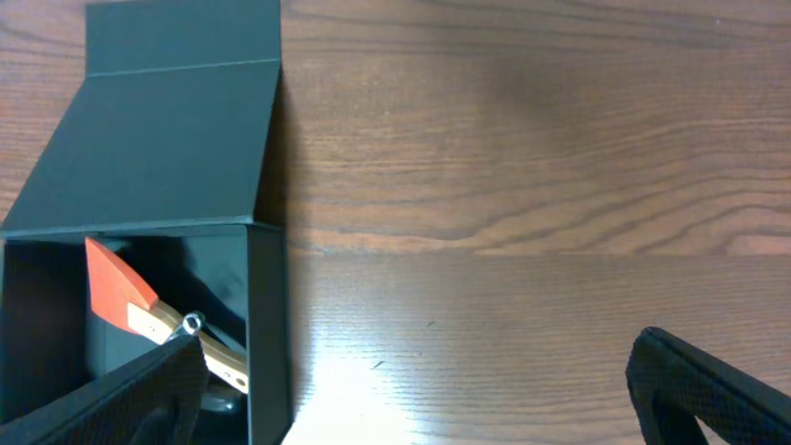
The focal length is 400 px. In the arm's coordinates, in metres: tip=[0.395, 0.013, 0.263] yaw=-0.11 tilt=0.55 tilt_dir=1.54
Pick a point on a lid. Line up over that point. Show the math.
Lid: at (150, 165)
Where the gripper would land: (407, 294)
Gap right in the picture ≈ -0.212 m
Gap up in the picture ≈ 0.107 m
Picture right, in the arm's axes = (cos(yaw), sin(yaw)) = (cos(-0.11), sin(-0.11)) = (0.994, -0.110)
Picture up, in the arm's axes = (-sin(yaw), cos(yaw)) = (0.110, 0.994)
Move = gap right × picture right + gap up × picture up = -0.212 × (0.994, -0.110) + 0.107 × (0.110, 0.994) = (-0.199, 0.130) m
Goal = tip + move = (0.395, 0.013) + (-0.199, 0.130) = (0.196, 0.143) m
Distance to move = √((-0.199)² + 0.130²) = 0.238 m
Lined up before the move (within 0.02 m)? 0.238 ≥ 0.02, so no
